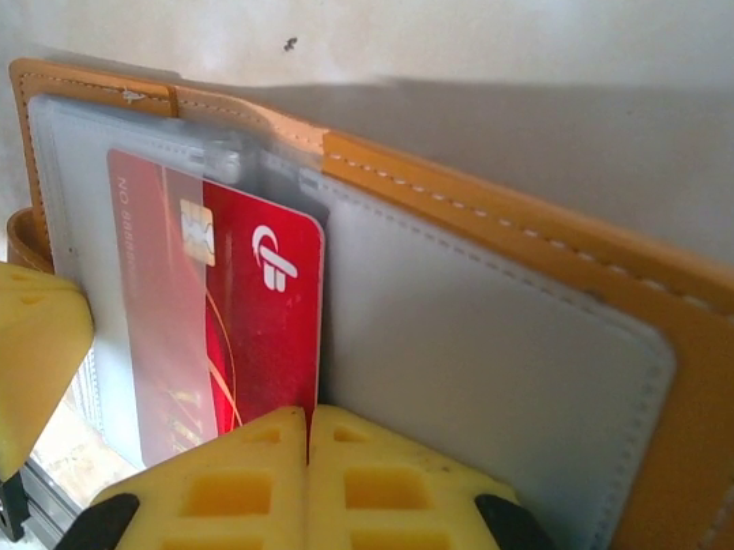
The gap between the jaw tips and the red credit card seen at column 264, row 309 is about 2.4 centimetres.
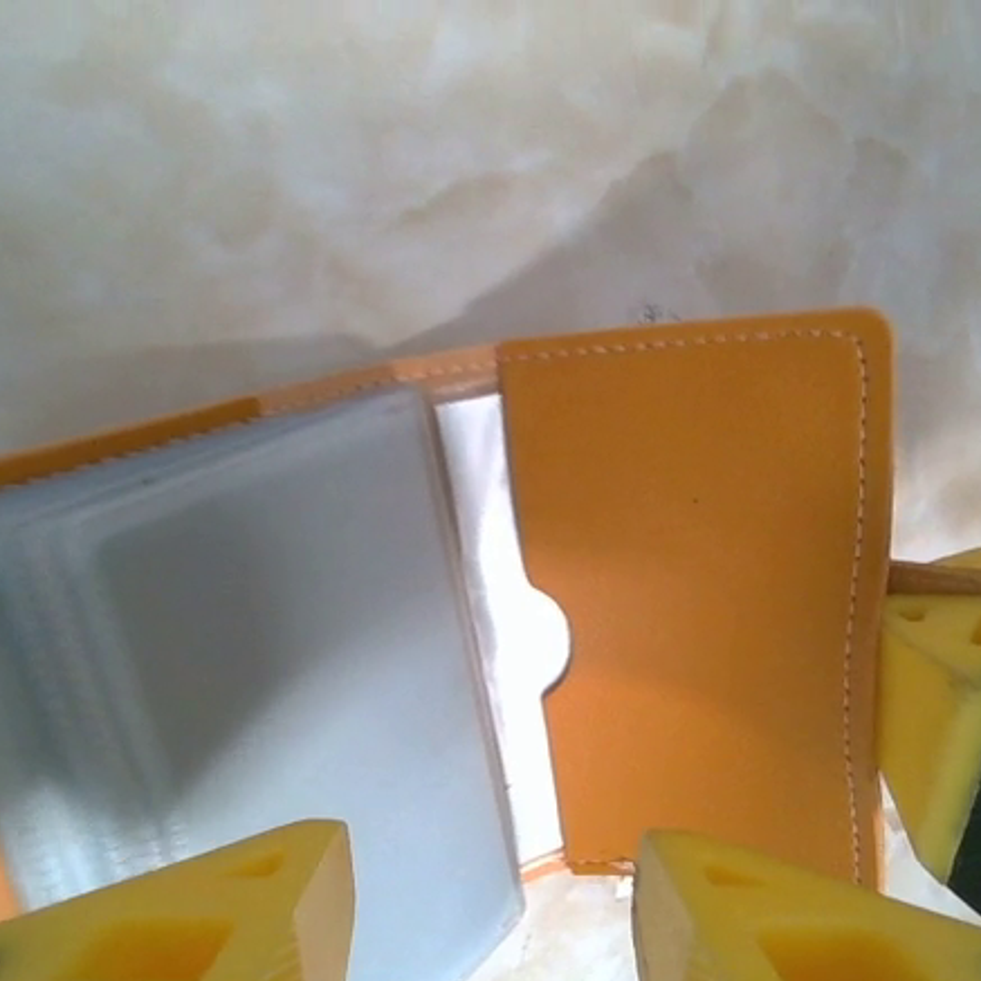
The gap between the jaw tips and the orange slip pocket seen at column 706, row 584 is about 6.4 centimetres.
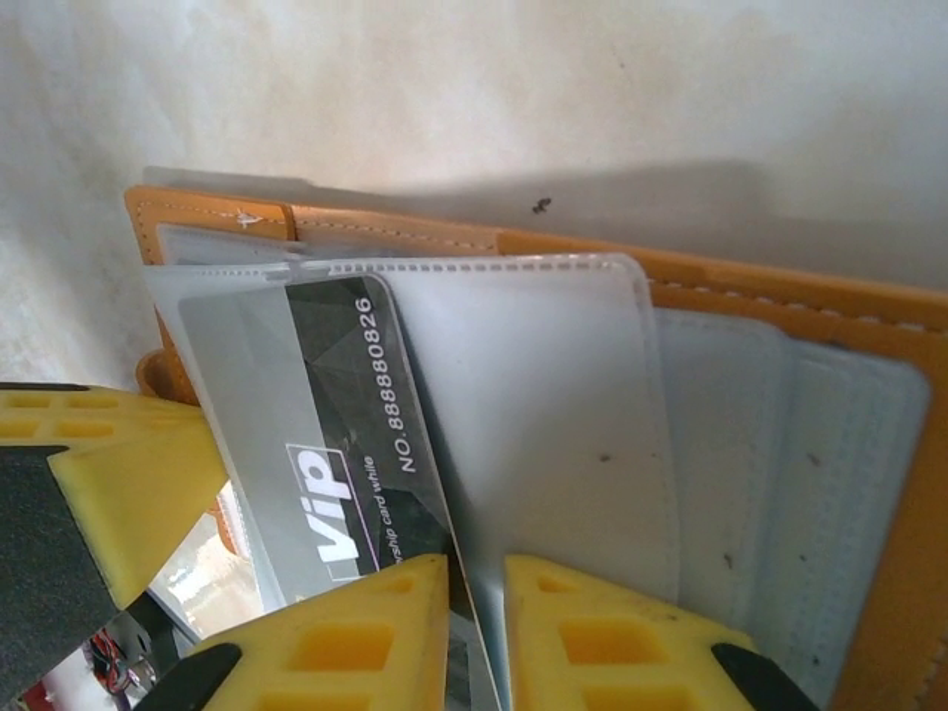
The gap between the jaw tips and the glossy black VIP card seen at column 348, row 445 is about 3.1 centimetres.
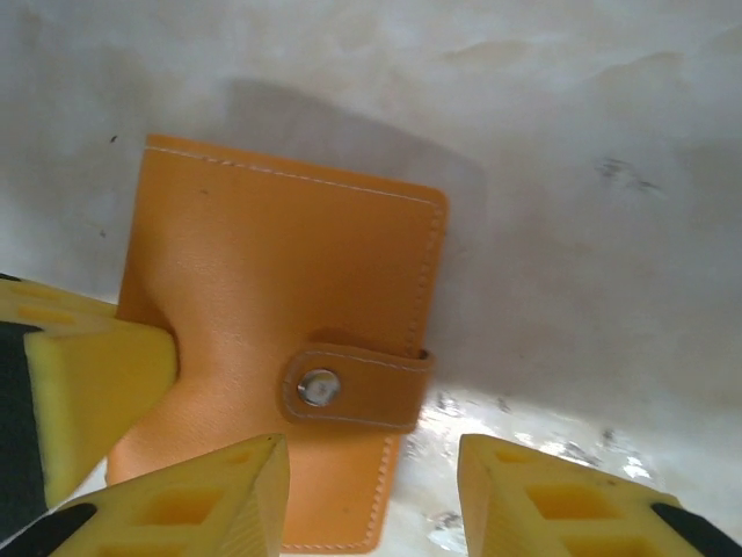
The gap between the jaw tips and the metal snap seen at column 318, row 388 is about 2.6 centimetres.
